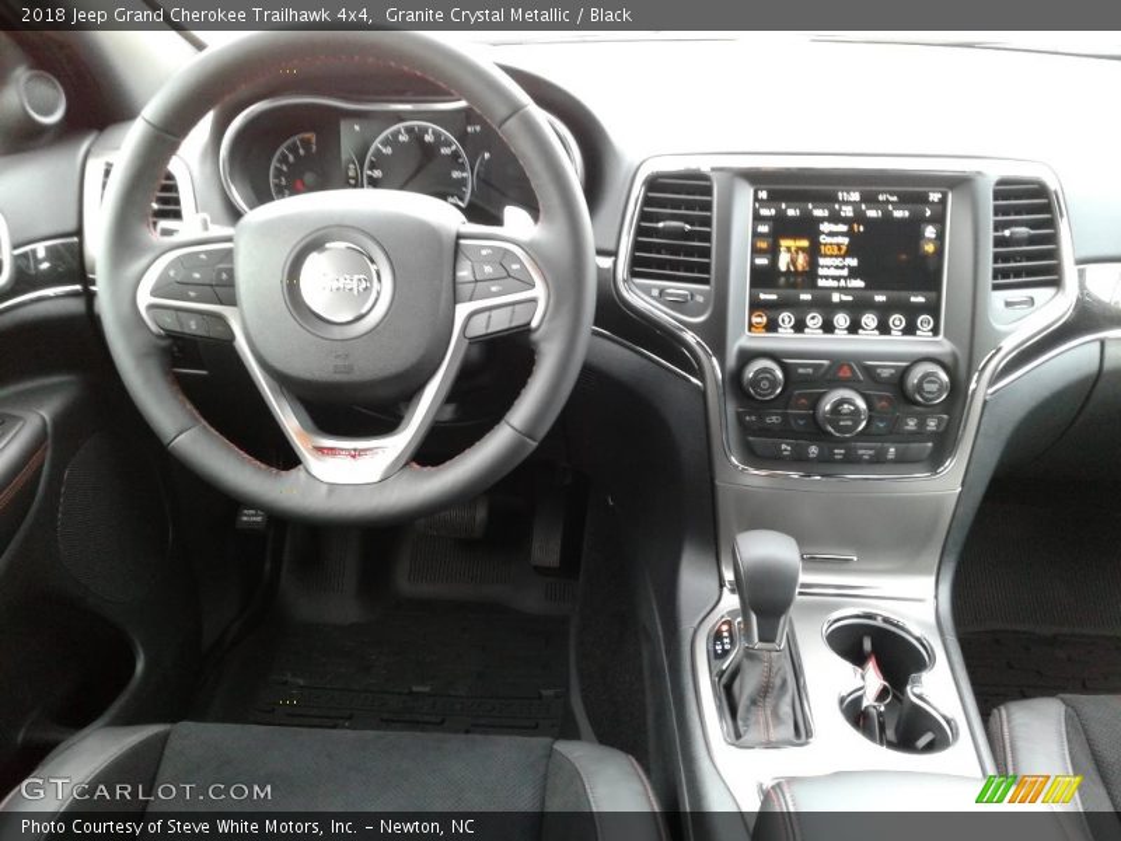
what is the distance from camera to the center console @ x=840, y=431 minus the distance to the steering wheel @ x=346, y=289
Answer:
Approximately 0.19 m
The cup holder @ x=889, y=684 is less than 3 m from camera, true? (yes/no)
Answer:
Yes
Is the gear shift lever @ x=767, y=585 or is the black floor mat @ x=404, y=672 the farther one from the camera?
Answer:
The black floor mat
